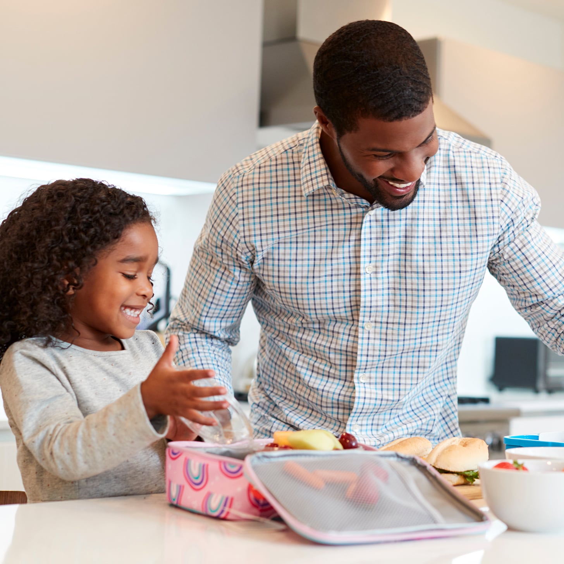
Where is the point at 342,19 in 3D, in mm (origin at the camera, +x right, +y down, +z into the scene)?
(230, -995, 2904)

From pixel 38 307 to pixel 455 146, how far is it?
30.0 inches

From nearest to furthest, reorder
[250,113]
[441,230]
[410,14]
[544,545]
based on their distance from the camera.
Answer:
1. [544,545]
2. [441,230]
3. [250,113]
4. [410,14]

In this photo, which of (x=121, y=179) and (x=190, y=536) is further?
(x=121, y=179)

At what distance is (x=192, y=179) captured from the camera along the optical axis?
2.38 metres

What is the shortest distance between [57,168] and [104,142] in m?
0.16

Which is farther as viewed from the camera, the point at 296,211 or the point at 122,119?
the point at 122,119

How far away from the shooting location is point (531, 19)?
398 cm

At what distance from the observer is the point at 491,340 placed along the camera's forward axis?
4.07 m

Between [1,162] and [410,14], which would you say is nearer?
[1,162]

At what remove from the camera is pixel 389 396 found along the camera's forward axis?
1.32 meters

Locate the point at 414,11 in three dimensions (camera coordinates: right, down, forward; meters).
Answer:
(0.60, -1.22, 3.46)

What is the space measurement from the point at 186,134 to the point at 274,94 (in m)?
0.48

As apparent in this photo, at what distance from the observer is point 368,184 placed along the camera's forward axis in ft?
3.88

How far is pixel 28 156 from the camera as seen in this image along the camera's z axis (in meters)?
2.06

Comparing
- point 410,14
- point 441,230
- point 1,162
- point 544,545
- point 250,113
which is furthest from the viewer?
point 410,14

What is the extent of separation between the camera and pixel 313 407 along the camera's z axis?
1.38 metres

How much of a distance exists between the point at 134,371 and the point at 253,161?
1.52ft

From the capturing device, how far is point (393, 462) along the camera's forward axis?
784 mm

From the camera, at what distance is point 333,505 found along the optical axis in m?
0.70

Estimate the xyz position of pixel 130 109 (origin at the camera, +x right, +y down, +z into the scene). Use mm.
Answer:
(-444, -505, 2242)

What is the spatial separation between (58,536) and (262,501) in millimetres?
198

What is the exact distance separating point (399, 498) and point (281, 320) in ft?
2.33
